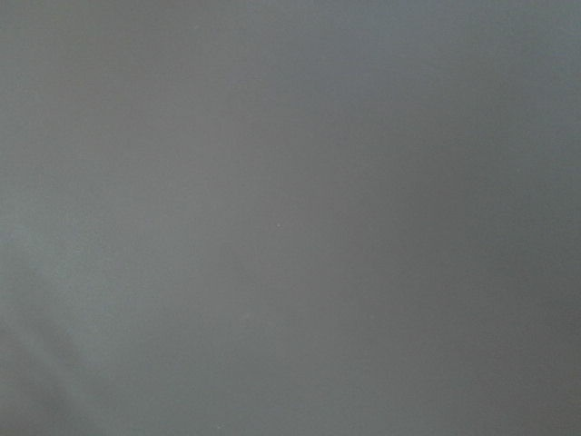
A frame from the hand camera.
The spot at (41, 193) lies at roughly 0.32 m from the camera.
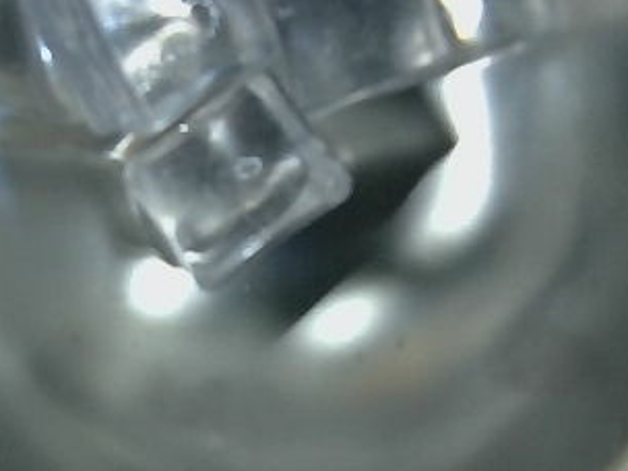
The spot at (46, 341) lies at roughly 0.17 m from the camera.
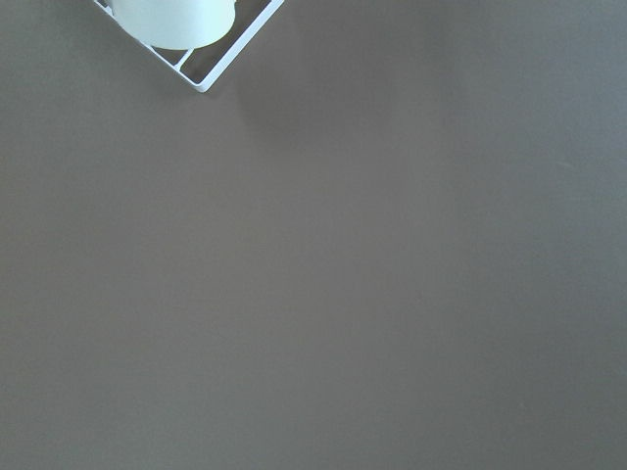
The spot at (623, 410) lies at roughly 0.34 m from the camera.
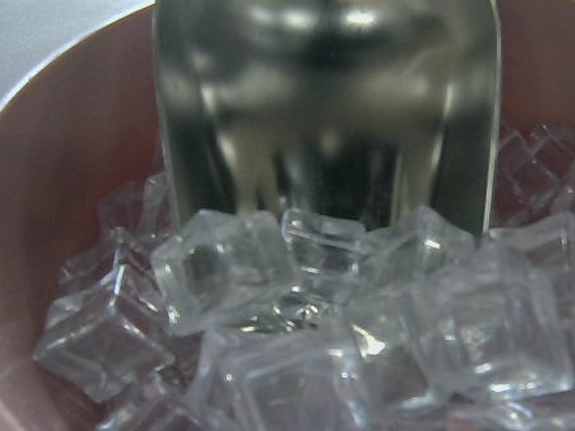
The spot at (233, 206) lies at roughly 0.18 m from the camera.
